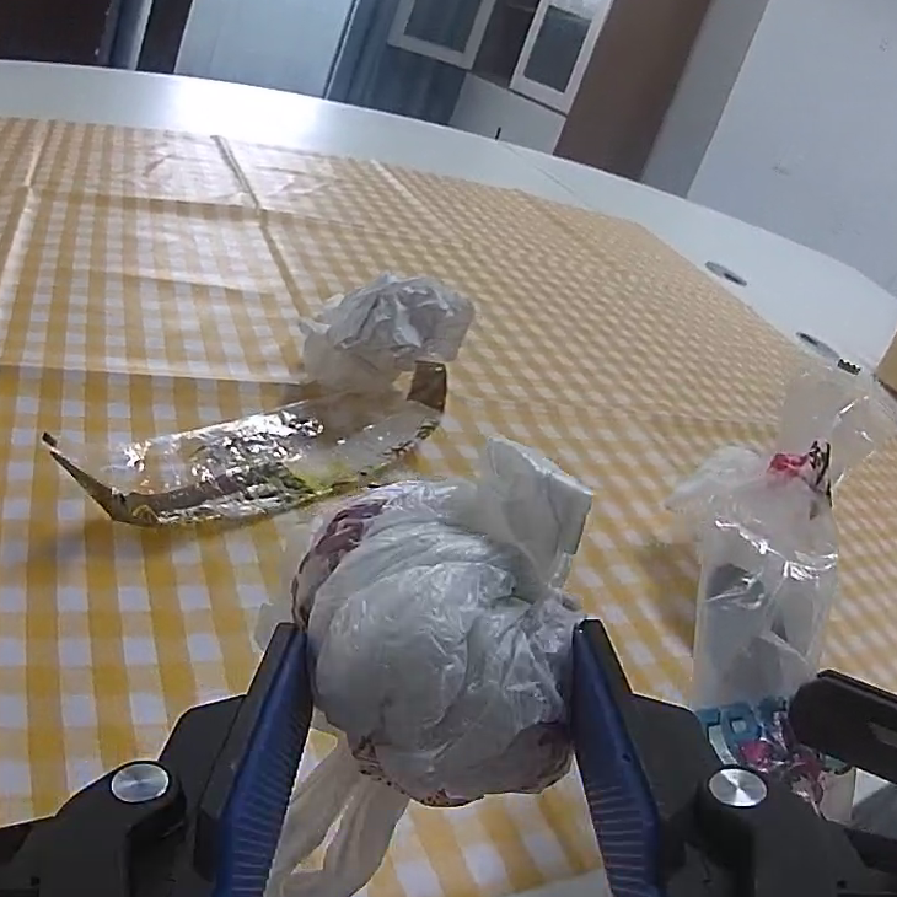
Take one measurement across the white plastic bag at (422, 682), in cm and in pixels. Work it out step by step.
Actual size ≈ 3.8 cm
Endpoints: (313, 674), (566, 694)
Size in pixels = √((566 − 313)² + (694 − 674)²) = 254 px
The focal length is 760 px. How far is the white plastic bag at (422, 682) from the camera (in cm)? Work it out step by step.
Distance from the camera = focal length × actual size ÷ size in pixels = 760 × 3.8 ÷ 254 = 11.4 cm
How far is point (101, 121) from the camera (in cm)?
67.8
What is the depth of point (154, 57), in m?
2.270
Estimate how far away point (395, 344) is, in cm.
34.6
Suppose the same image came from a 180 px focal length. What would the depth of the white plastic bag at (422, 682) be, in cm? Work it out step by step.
Distance from the camera = focal length × actual size ÷ size in pixels = 180 × 3.8 ÷ 254 = 2.7 cm
